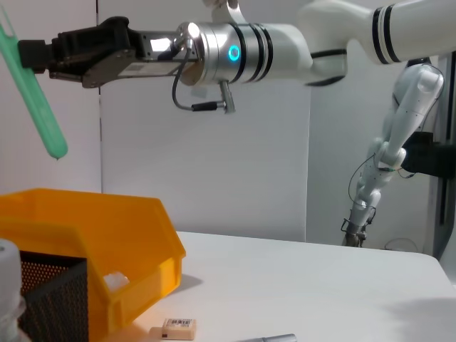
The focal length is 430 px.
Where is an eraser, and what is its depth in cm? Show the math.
Pixel: (179, 329)
Opposite edges: (162, 329), (195, 329)
Apparent size = 195 - 162 = 33 px
True size ≈ 3.3 cm
Depth = focal length * true size / apparent size = 430 * 3.3 / 33 = 43.0 cm
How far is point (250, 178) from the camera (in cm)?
81.0
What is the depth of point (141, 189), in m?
0.86
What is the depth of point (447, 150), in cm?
183.7
